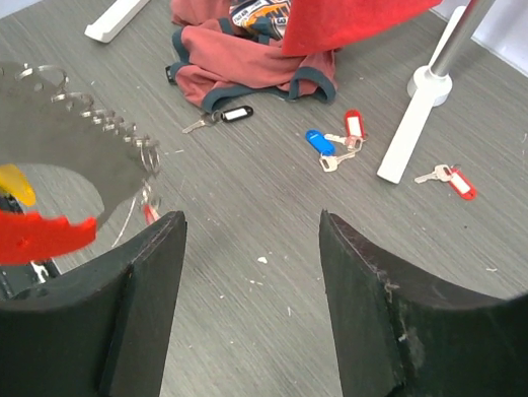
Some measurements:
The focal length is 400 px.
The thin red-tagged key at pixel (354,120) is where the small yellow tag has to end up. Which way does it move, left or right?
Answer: Right.
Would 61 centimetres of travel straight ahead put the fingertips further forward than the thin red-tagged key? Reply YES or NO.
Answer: YES.
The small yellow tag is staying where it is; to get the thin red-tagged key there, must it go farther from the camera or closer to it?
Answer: Closer.
